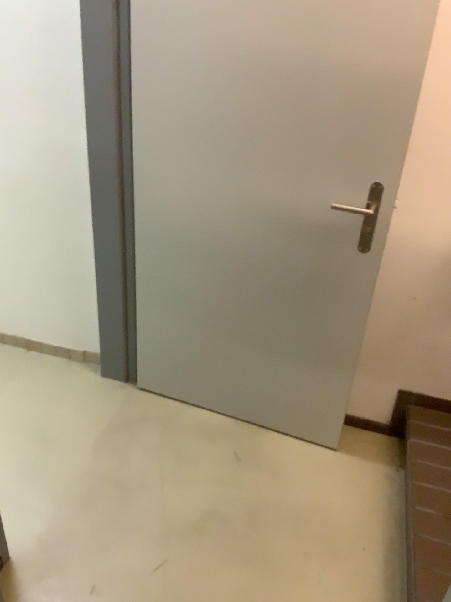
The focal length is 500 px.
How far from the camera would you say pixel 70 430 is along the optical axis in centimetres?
206

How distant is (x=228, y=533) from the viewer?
167 centimetres

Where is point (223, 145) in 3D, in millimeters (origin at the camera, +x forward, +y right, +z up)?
(1697, -5, 500)

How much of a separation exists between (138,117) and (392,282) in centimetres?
110

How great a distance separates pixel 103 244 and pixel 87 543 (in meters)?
1.13

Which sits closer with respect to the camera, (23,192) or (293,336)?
(293,336)

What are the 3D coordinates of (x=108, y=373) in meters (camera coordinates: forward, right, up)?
(2.38, -0.55, -0.37)

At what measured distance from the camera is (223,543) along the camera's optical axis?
164cm

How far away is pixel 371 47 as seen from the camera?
1419 mm

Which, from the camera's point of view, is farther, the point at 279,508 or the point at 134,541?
the point at 279,508

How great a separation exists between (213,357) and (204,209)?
63 cm

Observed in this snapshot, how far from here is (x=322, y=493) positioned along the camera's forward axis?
1.85m

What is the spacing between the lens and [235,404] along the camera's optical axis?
84.9 inches

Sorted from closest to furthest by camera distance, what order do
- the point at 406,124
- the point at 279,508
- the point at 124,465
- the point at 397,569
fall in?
the point at 406,124
the point at 397,569
the point at 279,508
the point at 124,465

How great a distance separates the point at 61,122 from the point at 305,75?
39.0 inches

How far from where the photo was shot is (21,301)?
2449 millimetres

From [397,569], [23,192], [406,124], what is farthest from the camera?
[23,192]

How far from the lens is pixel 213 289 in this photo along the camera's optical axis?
195cm

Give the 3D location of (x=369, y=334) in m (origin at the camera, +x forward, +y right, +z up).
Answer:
(2.00, 0.57, -0.16)

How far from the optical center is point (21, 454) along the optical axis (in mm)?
1932

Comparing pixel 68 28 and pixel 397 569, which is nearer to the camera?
pixel 397 569

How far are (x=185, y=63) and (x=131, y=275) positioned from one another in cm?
86

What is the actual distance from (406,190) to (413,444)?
0.92m
